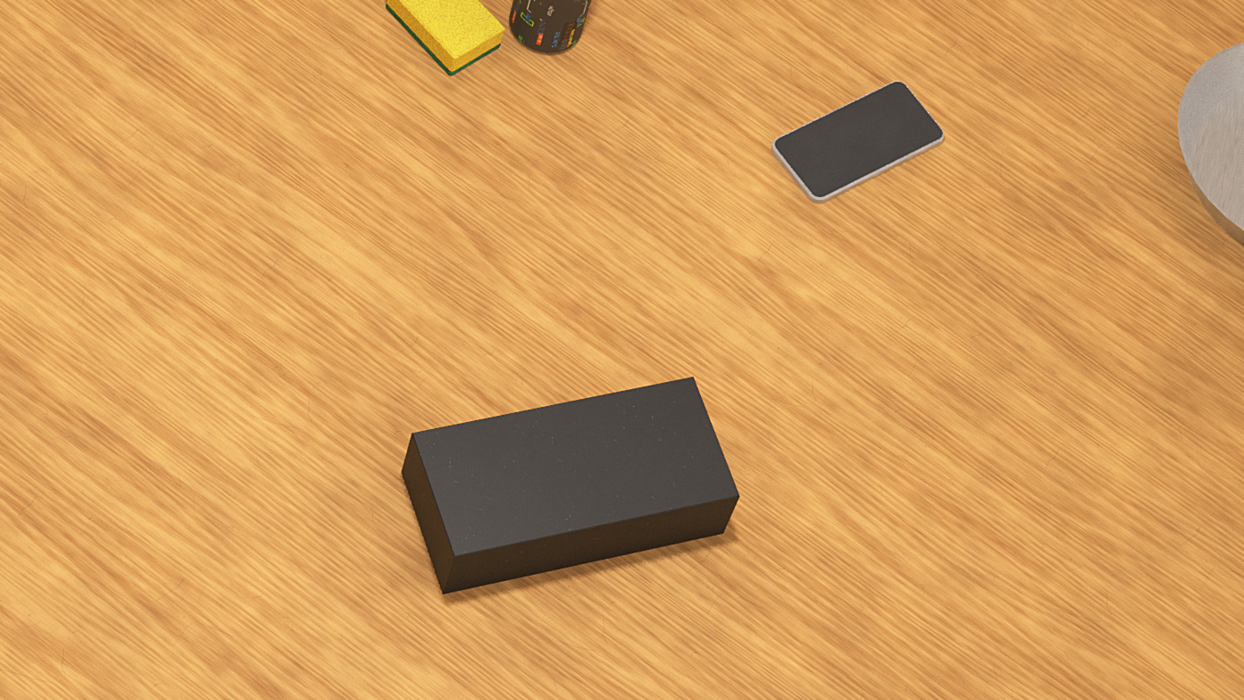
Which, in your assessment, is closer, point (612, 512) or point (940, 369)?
point (612, 512)

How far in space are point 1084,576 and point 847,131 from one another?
1.525ft

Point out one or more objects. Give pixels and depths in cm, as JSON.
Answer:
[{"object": "box", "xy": [568, 484], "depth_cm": 279.9}]

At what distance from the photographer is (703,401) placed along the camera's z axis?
2.864 metres

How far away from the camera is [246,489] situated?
110.93 inches

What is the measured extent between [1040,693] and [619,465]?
392mm

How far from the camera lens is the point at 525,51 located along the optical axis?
3.097 meters

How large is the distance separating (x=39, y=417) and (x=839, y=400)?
2.197ft

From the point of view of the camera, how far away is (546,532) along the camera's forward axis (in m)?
2.772

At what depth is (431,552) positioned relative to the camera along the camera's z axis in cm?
280.9

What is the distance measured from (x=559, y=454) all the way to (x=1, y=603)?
45.6 centimetres

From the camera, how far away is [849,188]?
10.107 feet

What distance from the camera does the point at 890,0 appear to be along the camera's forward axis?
3.205 metres

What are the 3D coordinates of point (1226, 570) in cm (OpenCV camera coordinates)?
(50.9, 18.6, 295.1)

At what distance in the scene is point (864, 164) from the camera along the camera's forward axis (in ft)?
10.142

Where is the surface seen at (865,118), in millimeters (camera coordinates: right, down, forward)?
(216, -206, 3118)

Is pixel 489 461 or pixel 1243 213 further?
pixel 1243 213

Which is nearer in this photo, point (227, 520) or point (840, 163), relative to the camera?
point (227, 520)
